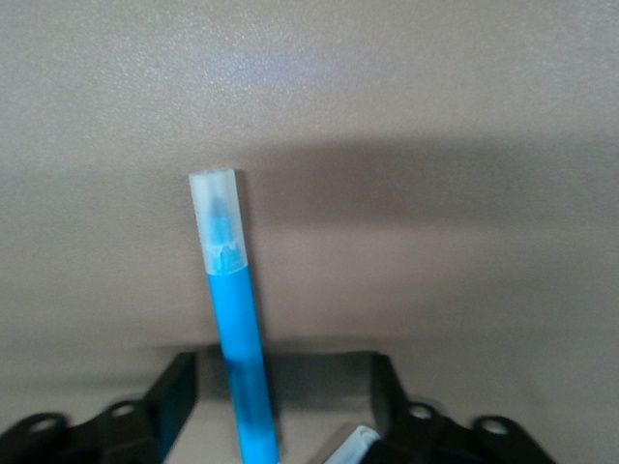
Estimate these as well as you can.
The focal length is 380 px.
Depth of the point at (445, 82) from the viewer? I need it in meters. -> Around 0.122 m.
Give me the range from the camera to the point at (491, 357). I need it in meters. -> Approximately 0.148 m.
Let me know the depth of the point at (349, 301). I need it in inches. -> It's about 5.7 in away.
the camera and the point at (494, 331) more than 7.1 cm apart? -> Yes
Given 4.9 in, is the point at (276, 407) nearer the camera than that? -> No
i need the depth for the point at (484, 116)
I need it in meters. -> Close to 0.124 m.
